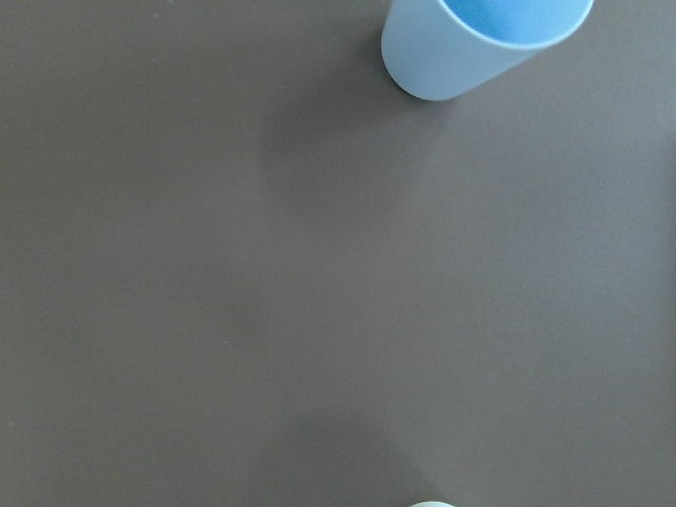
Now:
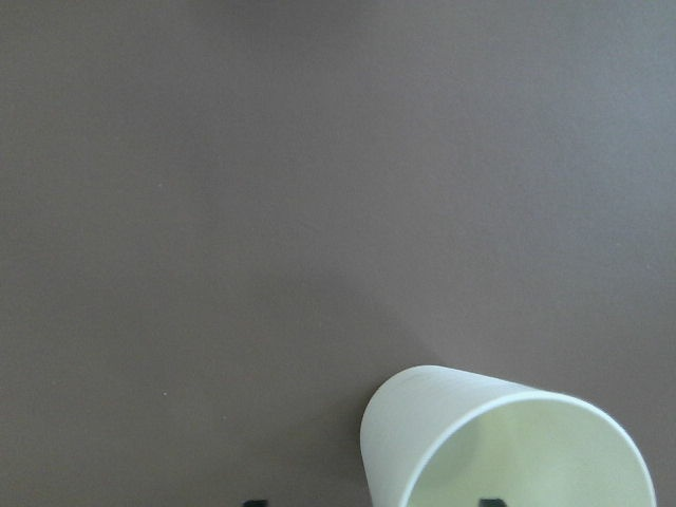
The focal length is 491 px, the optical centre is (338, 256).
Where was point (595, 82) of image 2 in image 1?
[586, 263]
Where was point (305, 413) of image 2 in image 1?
out of view
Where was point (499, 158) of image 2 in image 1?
[507, 324]
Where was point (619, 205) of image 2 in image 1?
[603, 365]
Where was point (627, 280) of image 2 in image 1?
[608, 428]
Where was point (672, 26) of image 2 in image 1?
[650, 218]
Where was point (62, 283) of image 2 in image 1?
[152, 420]
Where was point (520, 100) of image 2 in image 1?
[526, 277]
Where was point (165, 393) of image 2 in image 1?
out of view
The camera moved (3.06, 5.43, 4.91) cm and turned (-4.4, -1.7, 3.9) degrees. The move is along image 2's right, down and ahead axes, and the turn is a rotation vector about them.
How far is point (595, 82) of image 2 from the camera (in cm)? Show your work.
Same point in image 1: (586, 263)
Lens distortion: small
Corrected for the turn = (586, 263) rotated by (4.4, 1.7, -3.9) degrees = (604, 207)
Shift in y = 207 - 82 = 125 px
Pixels from centre = 207 - 256 = -49 px
Depth = (focal length × move down - pixels from centre × move ahead) / shift = (491 × 5.43 - (-49) × 4.91) / 125 = (2666.13 - (-240.59)) / 125 = 2906.72 / 125 = 23.3 cm
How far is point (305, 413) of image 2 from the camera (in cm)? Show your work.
Same point in image 1: out of view, so can't triangulate
Estimated depth ≈ 20.5 cm
